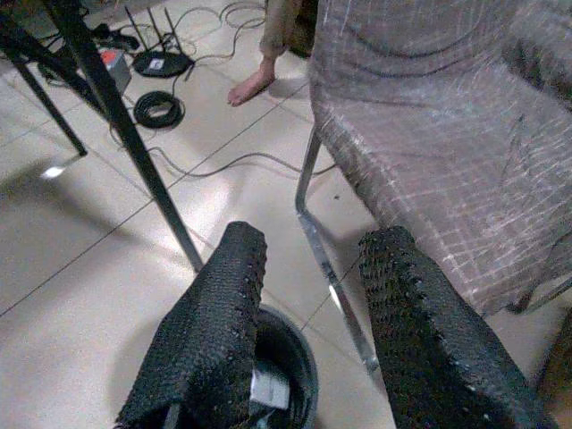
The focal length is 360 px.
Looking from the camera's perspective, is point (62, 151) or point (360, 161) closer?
point (360, 161)

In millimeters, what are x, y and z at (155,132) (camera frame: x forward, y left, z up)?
(1109, 403, 237)

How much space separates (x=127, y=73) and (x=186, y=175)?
0.531 metres

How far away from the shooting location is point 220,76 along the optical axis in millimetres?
1261

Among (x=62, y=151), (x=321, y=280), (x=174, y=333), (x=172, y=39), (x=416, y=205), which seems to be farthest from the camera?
(x=172, y=39)

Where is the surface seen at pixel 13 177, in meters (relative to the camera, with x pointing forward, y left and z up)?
(1.006, 0.763, 0.091)

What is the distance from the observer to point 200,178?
100.7 centimetres

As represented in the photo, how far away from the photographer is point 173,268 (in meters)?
0.854

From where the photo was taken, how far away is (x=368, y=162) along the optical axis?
1.719ft

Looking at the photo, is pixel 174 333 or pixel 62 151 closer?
pixel 174 333

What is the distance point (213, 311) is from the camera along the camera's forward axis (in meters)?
0.064

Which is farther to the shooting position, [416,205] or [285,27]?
[285,27]

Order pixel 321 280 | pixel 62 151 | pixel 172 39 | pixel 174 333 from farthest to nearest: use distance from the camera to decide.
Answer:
pixel 172 39 → pixel 62 151 → pixel 321 280 → pixel 174 333

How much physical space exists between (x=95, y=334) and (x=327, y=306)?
0.503 meters

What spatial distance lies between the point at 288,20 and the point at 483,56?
608mm

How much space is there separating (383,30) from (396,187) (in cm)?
25.1

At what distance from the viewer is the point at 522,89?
0.619m

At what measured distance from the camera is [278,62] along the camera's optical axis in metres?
1.304

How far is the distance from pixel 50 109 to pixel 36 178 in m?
0.202

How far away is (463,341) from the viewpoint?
60 millimetres

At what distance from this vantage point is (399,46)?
58.0 cm

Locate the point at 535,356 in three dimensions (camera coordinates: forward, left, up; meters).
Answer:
(0.766, -0.524, -0.309)

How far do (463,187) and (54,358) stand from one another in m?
0.830
